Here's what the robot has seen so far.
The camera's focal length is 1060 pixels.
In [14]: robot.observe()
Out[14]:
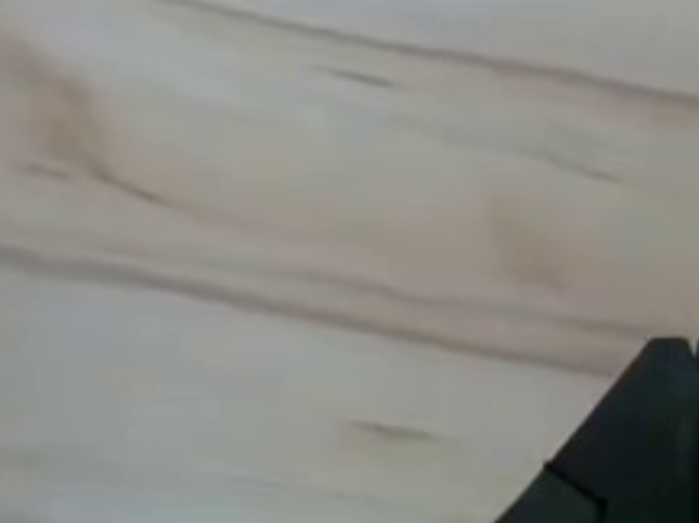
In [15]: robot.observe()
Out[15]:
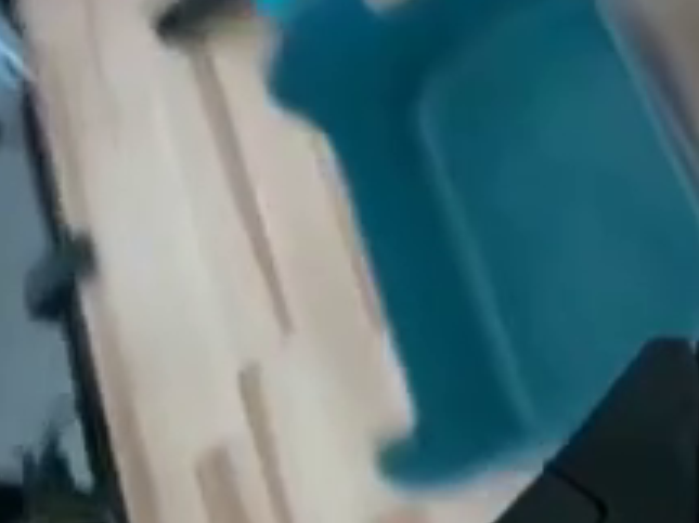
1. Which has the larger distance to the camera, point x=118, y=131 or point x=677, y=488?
point x=118, y=131
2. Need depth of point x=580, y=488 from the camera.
2.7 inches
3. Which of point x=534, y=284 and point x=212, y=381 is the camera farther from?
point x=212, y=381
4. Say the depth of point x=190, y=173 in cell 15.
23.0 inches
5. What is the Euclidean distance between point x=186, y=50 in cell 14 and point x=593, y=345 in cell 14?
4.8 inches
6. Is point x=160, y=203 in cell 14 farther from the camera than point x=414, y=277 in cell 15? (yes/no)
no
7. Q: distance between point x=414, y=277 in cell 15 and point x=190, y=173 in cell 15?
7.8 inches
